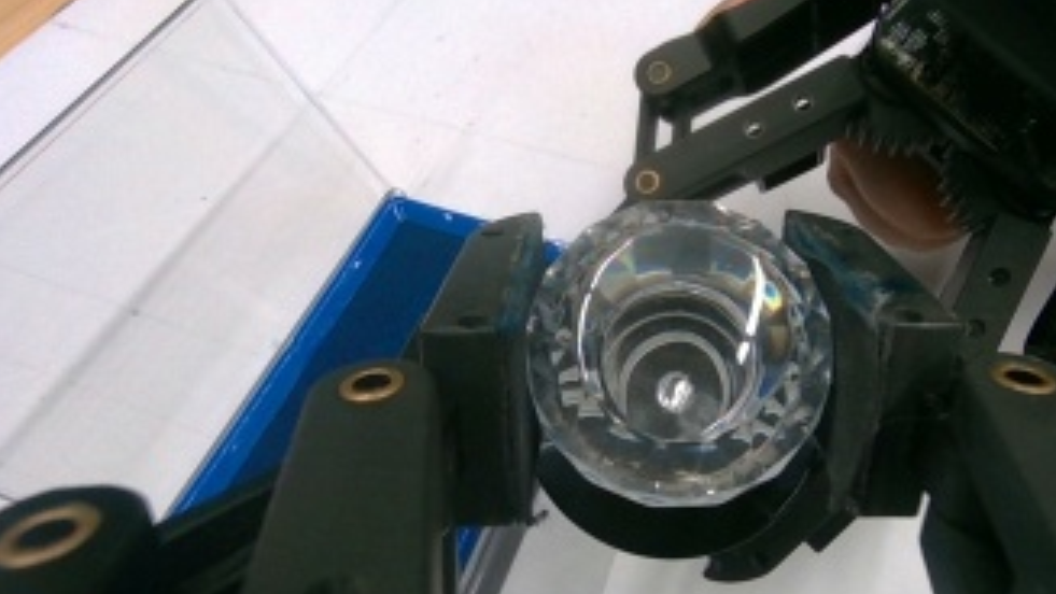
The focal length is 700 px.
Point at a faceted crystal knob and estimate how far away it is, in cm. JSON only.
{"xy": [679, 324], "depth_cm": 9.0}
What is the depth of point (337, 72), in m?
0.312
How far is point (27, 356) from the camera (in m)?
0.235
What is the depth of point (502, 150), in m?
0.287
